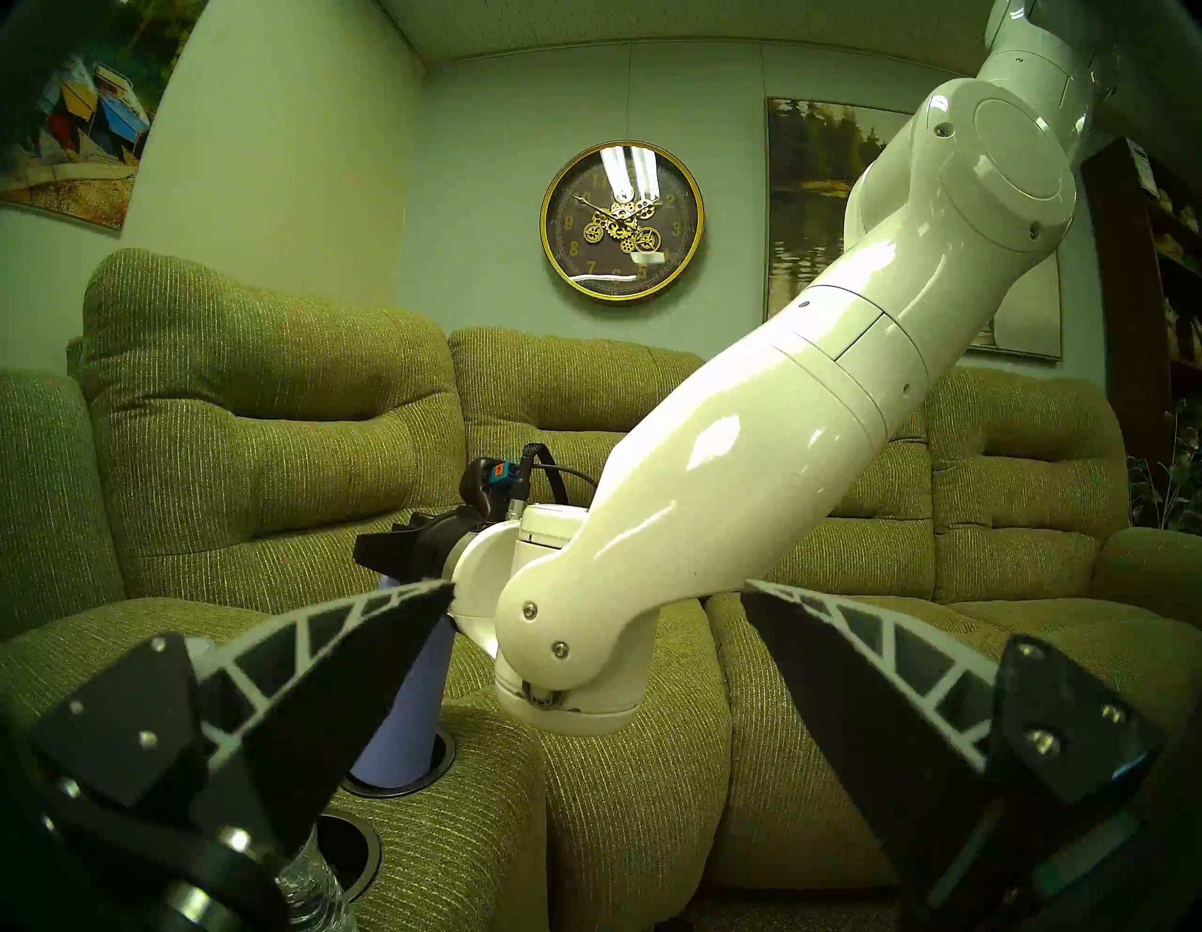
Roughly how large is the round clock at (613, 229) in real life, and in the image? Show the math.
Actual span: about 58.7 cm
Endpoints: (569, 284), (673, 157)
Span in the image = sqrt((673 - 569)^2 + (284 - 157)^2) = 164 px
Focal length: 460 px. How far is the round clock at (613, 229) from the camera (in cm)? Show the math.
Distance = focal length * actual span / span in the image = 460 * 58.7 / 164 = 164.6 cm
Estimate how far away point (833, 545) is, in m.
1.113
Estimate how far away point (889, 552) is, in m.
1.089
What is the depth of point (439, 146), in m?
1.747
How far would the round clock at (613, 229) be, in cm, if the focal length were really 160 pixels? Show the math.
Distance = focal length * actual span / span in the image = 160 * 58.7 / 164 = 57.3 cm
